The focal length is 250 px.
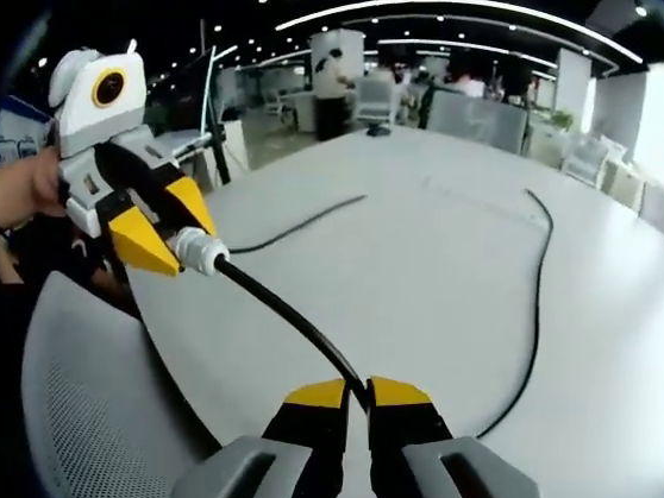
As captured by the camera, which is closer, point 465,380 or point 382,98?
point 465,380

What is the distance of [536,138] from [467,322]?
3184 millimetres

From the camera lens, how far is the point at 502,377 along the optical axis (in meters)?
0.187

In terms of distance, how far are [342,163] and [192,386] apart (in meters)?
0.623

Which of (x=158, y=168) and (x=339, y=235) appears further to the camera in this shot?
(x=339, y=235)

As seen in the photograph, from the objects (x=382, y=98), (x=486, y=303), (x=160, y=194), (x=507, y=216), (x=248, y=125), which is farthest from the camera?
(x=248, y=125)

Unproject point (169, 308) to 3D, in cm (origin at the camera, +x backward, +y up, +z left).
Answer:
(-30.2, -8.3, 23.6)

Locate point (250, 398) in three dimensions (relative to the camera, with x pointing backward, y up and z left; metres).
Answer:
(-0.204, -0.144, 0.082)

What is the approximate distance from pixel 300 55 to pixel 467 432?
613.4 centimetres

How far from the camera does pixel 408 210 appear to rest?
0.447 meters

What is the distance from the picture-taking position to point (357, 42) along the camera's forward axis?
3.902 meters

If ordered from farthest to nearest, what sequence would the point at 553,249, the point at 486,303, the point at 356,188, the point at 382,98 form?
the point at 382,98
the point at 356,188
the point at 553,249
the point at 486,303

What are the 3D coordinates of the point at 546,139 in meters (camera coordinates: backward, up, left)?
(-1.931, 1.335, -2.477)

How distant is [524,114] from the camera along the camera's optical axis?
724 millimetres

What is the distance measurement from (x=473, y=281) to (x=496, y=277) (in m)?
0.042

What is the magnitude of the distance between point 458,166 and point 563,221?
0.337 metres

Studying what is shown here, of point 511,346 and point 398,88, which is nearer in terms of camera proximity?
point 511,346

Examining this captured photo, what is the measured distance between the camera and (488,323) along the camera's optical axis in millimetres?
242

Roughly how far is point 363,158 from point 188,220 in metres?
0.641

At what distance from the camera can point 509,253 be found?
331 millimetres

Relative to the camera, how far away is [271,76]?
4.371 meters

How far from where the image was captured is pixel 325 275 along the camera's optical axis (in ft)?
1.089

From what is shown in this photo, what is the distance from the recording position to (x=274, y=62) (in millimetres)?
4329
